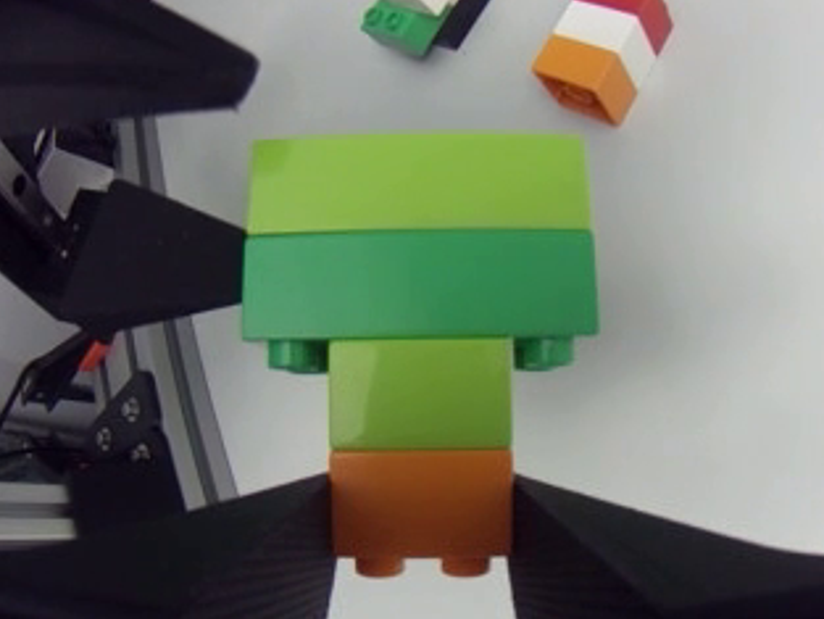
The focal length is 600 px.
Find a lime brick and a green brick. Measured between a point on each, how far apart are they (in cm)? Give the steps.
Lime brick: at (419, 391), depth: about 10.1 cm
Green brick: at (375, 180), depth: about 10.4 cm
Gap across the image: about 3.8 cm
Depth gap = 10.4 - 10.1 = 0.3 cm
Straight-line distance = sqrt(gap across the image^2 + depth gap^2) = sqrt(3.8^2 + 0.3^2) = 3.8 cm
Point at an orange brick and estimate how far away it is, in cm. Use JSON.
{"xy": [419, 501], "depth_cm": 9.9}
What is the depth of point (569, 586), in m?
0.065
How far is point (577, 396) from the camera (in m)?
0.223
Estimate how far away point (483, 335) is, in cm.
10.1
